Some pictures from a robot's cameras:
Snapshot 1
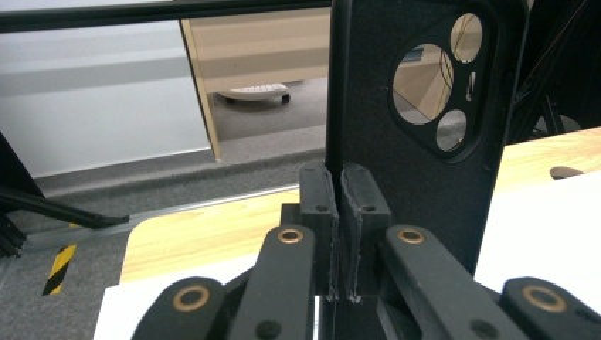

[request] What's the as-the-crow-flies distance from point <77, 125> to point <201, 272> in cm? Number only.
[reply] 118.7
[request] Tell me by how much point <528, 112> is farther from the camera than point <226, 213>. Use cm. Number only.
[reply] 96.9
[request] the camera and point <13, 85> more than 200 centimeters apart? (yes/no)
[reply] no
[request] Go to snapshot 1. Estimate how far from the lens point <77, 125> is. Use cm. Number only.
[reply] 115.4
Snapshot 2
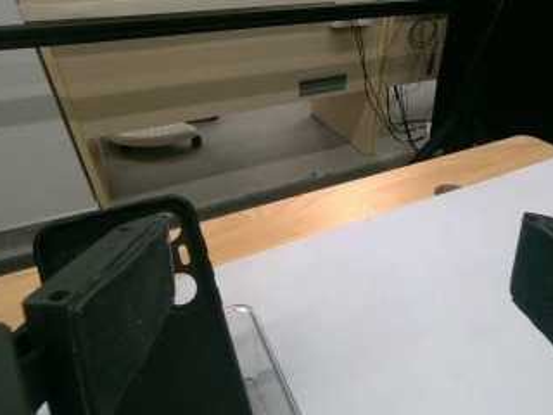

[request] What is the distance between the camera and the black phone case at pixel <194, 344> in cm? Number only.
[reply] 20.6
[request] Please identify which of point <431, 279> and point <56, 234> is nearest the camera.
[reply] point <56, 234>
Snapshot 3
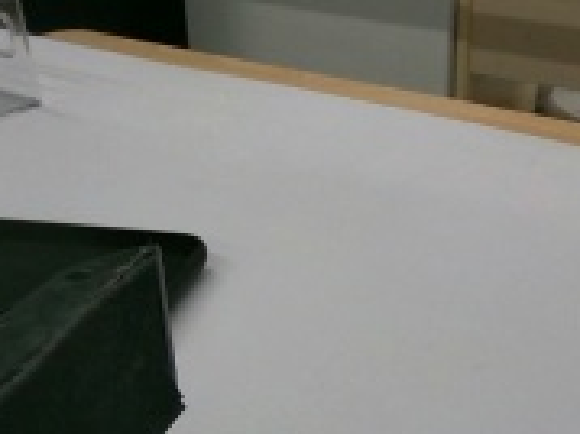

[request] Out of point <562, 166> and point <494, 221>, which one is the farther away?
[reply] point <562, 166>
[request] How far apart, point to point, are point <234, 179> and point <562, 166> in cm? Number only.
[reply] 18.3
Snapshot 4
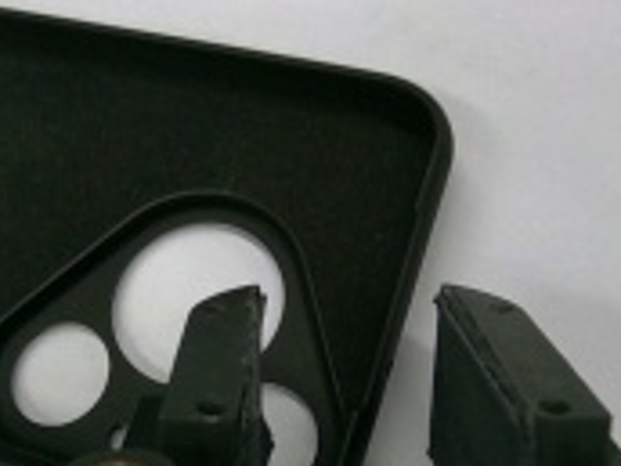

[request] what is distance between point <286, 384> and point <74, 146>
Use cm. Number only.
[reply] 6.0
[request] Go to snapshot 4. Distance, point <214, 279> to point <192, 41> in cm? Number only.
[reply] 4.4
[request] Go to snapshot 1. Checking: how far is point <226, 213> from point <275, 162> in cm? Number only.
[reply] 106.5
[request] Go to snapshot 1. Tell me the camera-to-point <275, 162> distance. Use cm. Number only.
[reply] 142.3
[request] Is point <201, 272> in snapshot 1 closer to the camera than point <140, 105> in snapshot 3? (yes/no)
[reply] yes
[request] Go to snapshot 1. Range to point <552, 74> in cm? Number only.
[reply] 120.0
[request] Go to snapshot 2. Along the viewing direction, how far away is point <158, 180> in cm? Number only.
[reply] 165.8
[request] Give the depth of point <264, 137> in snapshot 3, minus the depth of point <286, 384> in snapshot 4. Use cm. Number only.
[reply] 32.2
